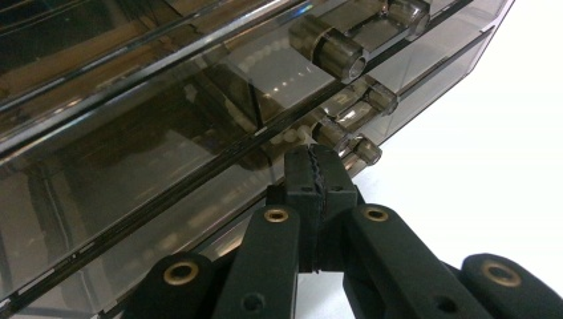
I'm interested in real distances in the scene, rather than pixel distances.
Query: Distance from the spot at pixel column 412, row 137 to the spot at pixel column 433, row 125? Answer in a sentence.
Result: The distance is about 0.6 in.
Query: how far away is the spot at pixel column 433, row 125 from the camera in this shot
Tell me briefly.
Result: 6.5 in or so.
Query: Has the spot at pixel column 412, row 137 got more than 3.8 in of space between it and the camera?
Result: Yep.
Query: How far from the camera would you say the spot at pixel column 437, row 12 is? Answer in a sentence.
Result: The camera is 3.8 in from the spot at pixel column 437, row 12.
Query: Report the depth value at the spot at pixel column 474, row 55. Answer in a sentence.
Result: The depth is 6.5 in.
